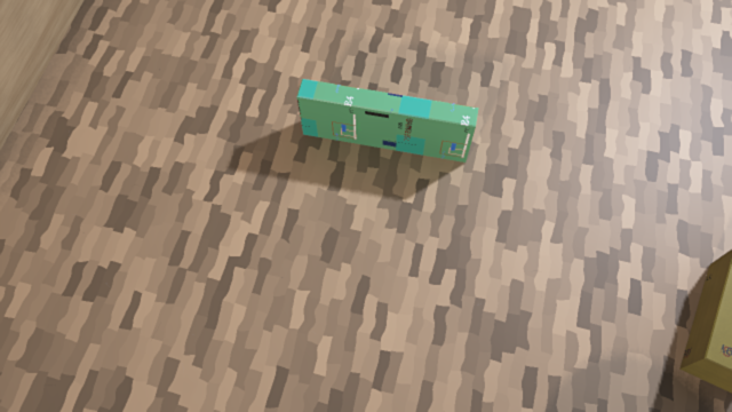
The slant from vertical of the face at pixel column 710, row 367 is 1°.
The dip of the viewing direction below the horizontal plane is 65°.
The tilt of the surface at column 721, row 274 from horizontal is 90°.
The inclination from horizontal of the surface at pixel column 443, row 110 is 0°.
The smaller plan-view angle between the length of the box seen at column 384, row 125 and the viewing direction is 78°.
